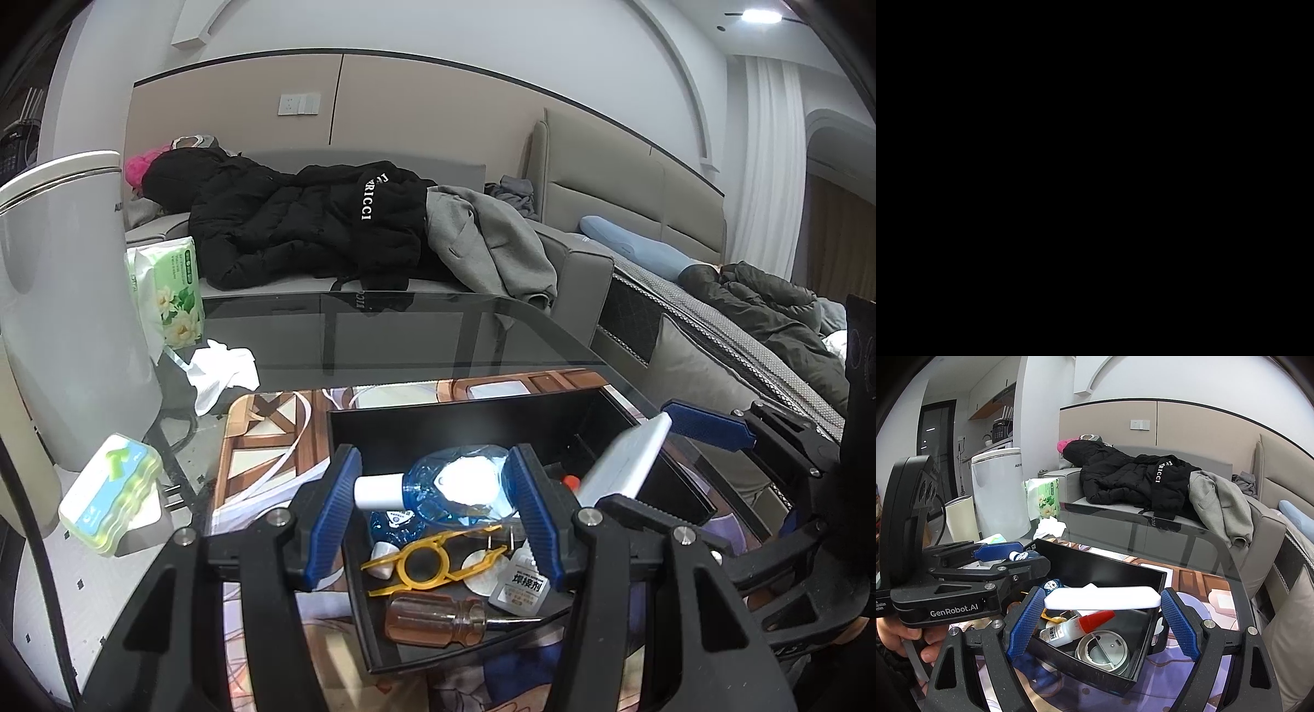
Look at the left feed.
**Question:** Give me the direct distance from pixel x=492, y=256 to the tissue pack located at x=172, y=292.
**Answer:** 76.2 centimetres.

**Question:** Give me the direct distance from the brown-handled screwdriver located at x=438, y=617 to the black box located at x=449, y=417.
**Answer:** 10.2 centimetres.

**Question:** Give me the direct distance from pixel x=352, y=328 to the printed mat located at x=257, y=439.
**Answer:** 21.5 centimetres.

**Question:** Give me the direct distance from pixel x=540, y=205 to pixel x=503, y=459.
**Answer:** 143.7 centimetres.

